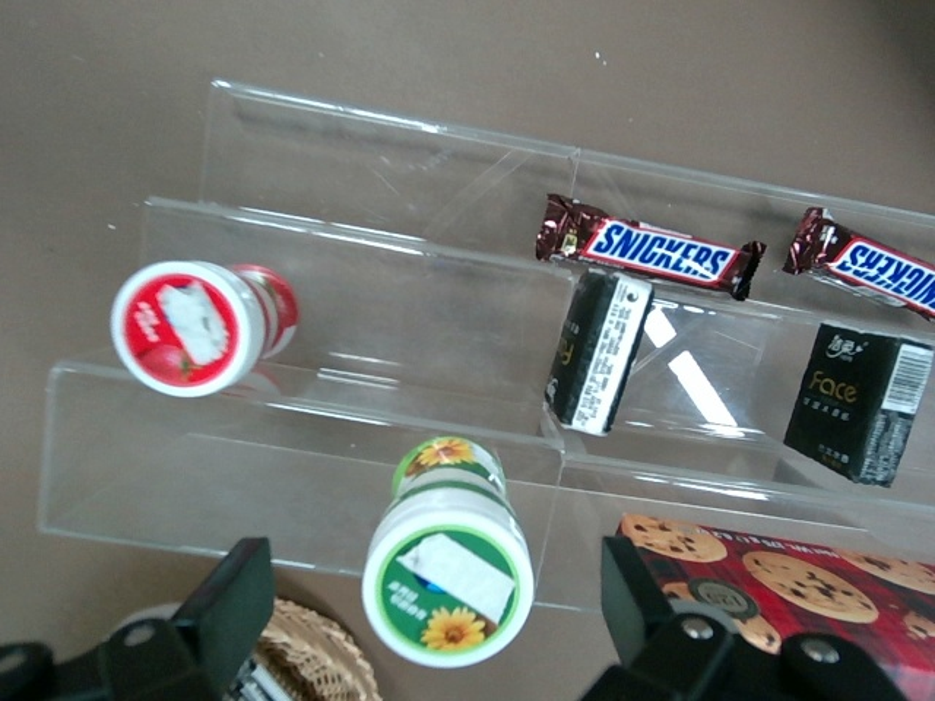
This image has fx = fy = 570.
In the camera image, which way does the gripper travel when it goes straight from the green gum at pixel (446, 571) over to the red gum at pixel (197, 329): right or left?
left

In a left-right flipped copy of this image, is the gripper to the right or left of the red gum at pixel (197, 329)?
left

Reading the image line by line, starting at the top like a page of text, which of the red gum at pixel (197, 329) or the green gum at pixel (446, 571) comes earlier?
the red gum

